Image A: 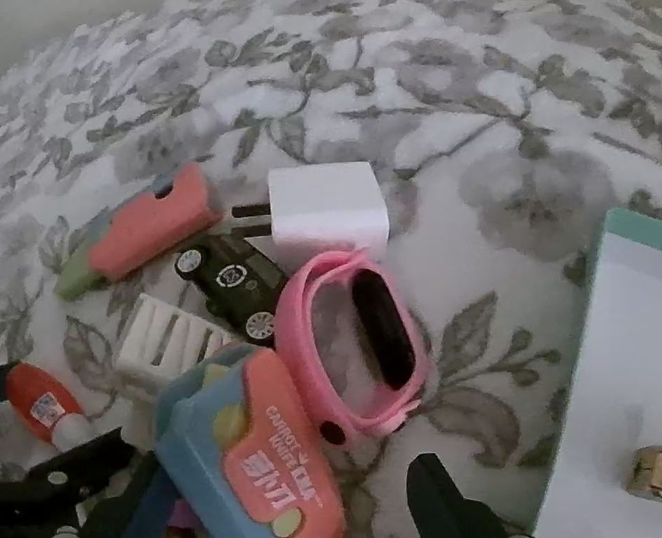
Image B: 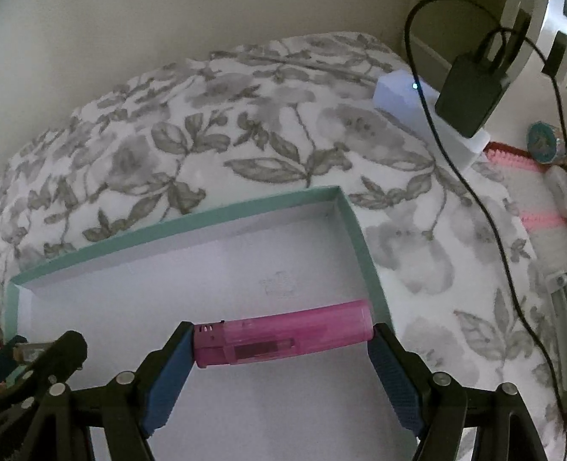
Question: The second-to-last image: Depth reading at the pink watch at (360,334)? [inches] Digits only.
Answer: 6.3

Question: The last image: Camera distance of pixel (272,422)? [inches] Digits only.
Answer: 4.5

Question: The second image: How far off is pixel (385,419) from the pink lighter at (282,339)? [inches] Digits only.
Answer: 3.3

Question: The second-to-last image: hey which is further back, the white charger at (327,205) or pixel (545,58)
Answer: pixel (545,58)

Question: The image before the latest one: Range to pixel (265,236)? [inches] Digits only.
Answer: 6.5

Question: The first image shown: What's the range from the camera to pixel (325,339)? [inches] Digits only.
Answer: 6.4

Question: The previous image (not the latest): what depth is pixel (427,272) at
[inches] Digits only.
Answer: 6.6

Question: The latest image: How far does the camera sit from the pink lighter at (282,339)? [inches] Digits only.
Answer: 4.0

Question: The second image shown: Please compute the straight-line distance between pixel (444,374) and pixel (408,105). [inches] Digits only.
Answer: 8.5

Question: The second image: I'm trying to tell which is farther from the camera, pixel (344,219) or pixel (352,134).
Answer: pixel (352,134)

